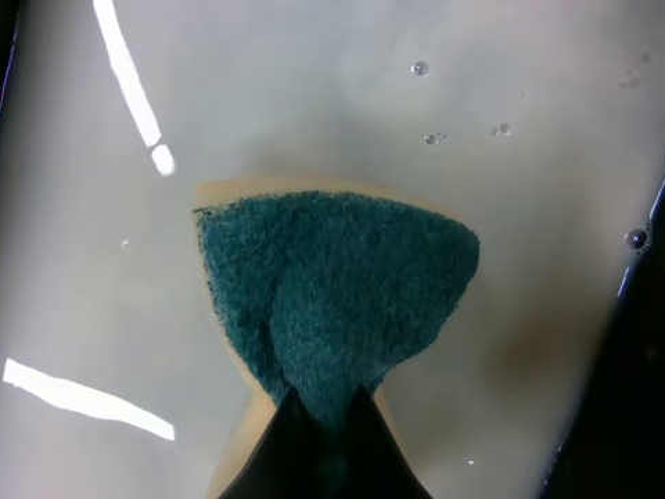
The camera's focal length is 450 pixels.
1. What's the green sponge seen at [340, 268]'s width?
4.8 cm
